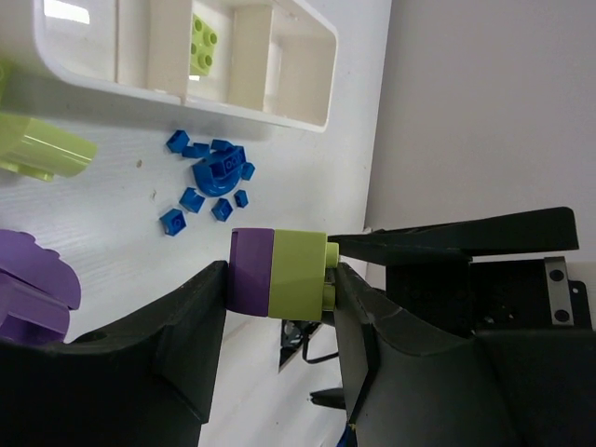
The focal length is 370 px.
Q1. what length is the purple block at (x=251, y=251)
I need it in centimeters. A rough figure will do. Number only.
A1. 3

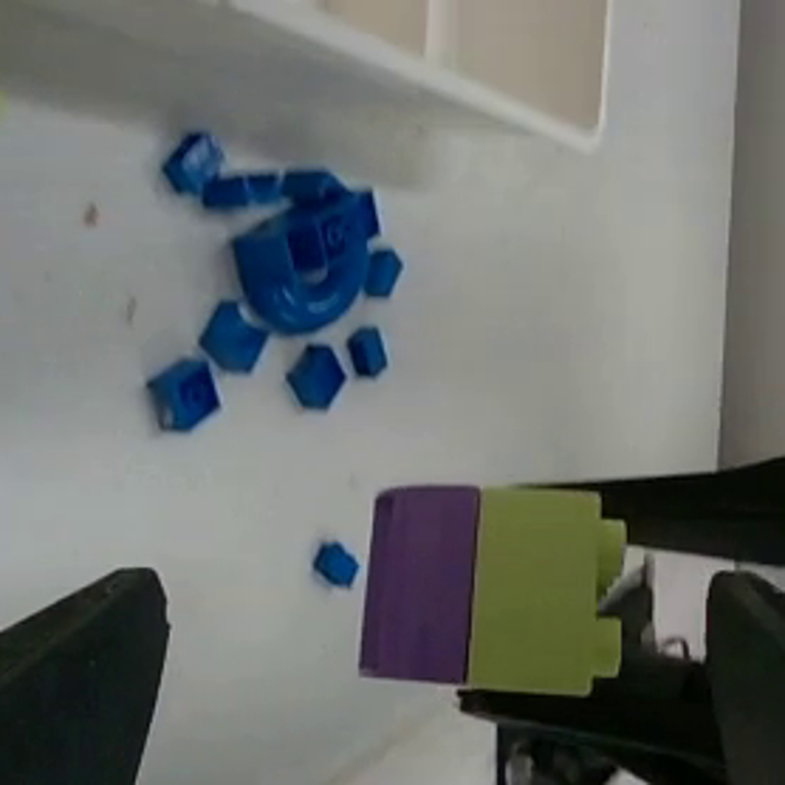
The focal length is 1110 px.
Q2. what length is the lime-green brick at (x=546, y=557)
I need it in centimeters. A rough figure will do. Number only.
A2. 3

